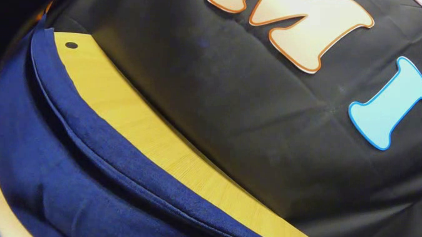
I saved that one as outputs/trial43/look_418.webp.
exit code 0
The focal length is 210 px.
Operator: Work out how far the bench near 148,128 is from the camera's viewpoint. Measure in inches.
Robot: 18.1 in
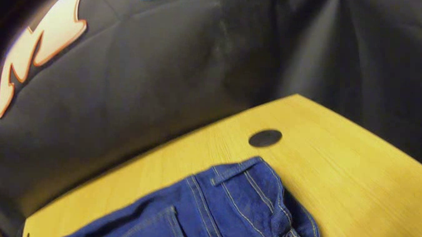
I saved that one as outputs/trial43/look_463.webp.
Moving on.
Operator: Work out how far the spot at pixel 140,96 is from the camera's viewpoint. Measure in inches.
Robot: 15.1 in
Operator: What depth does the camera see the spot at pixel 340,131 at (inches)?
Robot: 10.3 in
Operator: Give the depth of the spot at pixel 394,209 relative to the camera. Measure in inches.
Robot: 4.3 in
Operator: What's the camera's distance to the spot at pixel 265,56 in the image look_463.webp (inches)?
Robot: 16.4 in
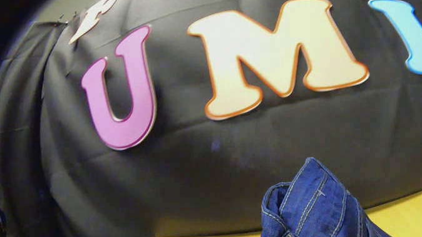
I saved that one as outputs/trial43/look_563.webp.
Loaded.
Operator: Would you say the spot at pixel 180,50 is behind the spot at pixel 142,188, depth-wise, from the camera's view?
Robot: no
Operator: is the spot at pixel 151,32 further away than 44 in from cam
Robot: no
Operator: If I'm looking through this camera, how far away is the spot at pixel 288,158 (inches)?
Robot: 16.5 in
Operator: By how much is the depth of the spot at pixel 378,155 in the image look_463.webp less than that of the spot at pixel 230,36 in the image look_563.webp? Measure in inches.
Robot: 9.8 in
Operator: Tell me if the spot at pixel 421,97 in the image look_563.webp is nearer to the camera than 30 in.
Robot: yes
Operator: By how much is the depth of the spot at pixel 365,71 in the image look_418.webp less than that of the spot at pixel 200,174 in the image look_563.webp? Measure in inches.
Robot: 6.1 in
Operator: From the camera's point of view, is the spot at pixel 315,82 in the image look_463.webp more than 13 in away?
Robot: yes
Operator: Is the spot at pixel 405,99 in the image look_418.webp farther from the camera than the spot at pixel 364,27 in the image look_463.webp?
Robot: no
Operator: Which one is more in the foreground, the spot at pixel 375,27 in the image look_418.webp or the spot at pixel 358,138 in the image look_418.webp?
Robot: the spot at pixel 375,27 in the image look_418.webp
